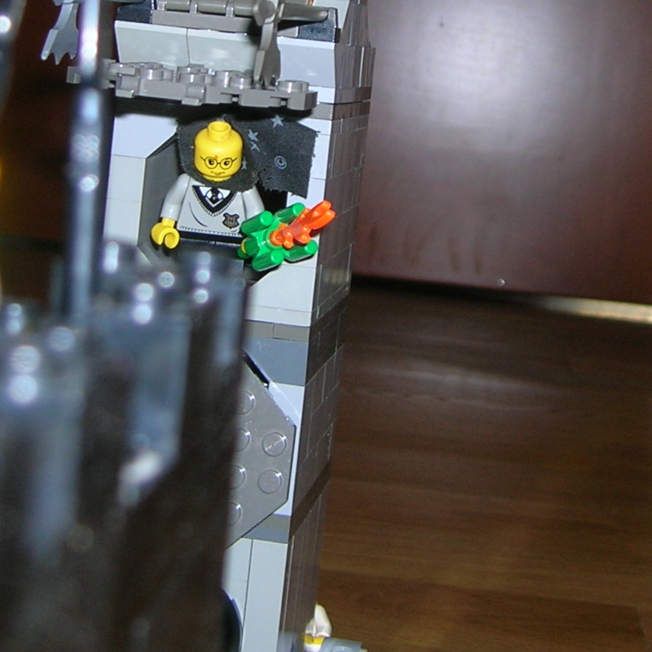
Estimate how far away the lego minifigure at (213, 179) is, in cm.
37.1
